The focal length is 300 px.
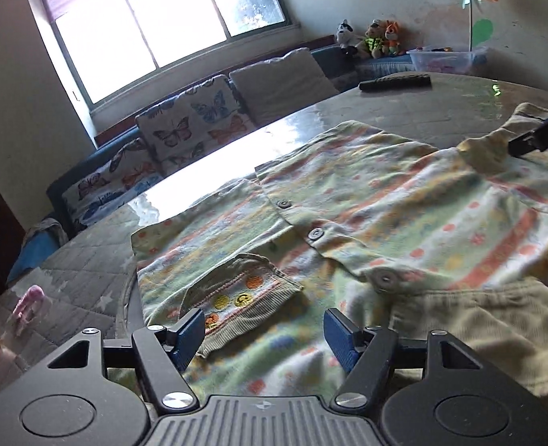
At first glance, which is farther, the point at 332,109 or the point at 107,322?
the point at 332,109

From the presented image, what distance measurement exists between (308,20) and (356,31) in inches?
24.71

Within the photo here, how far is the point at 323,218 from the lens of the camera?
0.818 feet

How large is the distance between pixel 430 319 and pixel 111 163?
176.2 cm

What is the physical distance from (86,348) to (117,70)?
274.0cm

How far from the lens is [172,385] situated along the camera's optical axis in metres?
0.06

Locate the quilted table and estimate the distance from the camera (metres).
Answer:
(79, 266), 0.362 metres

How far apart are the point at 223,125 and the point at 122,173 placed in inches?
25.56

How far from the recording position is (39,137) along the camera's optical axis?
1.41 m

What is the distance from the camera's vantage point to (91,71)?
6.413 ft

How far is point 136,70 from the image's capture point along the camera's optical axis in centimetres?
214.2

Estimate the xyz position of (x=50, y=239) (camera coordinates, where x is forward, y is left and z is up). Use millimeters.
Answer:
(1249, 1182, -68)

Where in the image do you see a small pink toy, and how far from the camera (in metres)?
(29, 302), 0.312 metres

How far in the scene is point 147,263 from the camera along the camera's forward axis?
29.6 cm

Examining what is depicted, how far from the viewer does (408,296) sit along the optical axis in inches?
5.67

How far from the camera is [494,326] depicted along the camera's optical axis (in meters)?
0.11

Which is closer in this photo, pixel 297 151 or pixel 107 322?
pixel 107 322

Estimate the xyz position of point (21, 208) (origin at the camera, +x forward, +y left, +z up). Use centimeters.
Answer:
(146.9, 170.1, 13.5)

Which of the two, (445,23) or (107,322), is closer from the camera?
(107,322)
